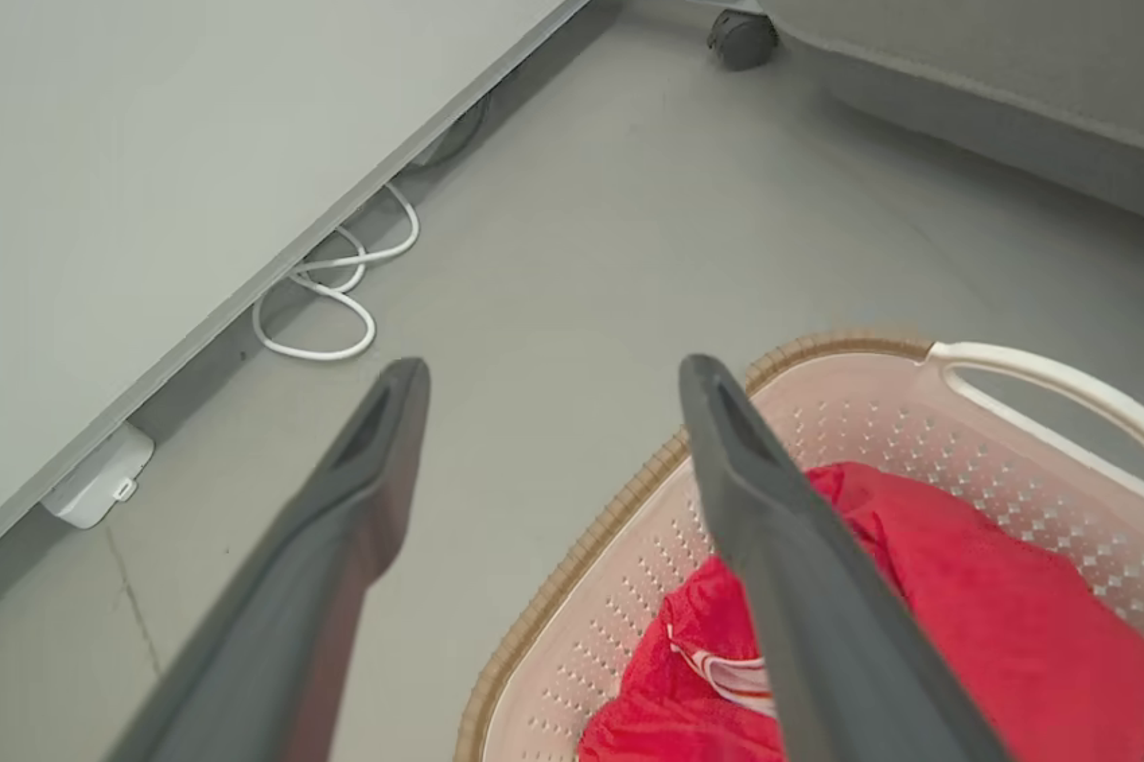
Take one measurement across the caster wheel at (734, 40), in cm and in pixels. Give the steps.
True size ~ 6.7 cm
Edges: (708, 35), (774, 48)
Size in pixels = sqrt((774 - 708)**2 + (48 - 35)**2) = 67 px
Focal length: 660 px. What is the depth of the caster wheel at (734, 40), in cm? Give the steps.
Distance = focal length * true size / size in pixels = 660 * 6.7 / 67 = 66.0 cm
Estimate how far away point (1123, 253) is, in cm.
44.9
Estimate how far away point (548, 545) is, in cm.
45.3
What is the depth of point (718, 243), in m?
0.553
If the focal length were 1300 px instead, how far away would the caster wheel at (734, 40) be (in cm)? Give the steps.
Distance = focal length * true size / size in pixels = 1300 * 6.7 / 67 = 130.0 cm
